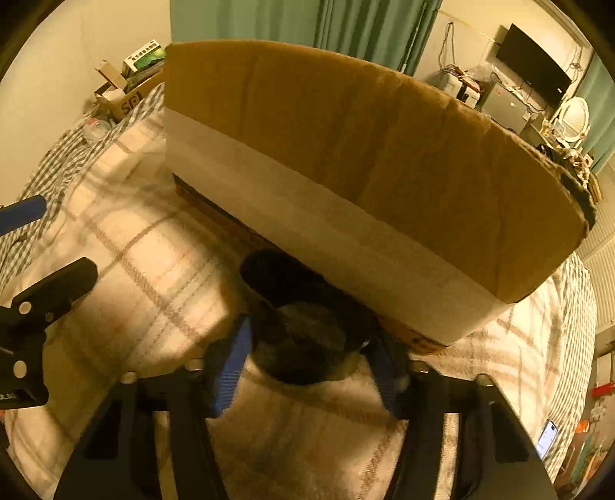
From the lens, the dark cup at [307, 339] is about 0.10m away.
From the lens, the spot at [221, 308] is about 0.12m away.
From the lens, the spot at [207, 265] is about 0.13m away.
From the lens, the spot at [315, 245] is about 0.10m away.
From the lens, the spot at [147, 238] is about 0.12m away.
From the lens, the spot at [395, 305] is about 0.09m away.
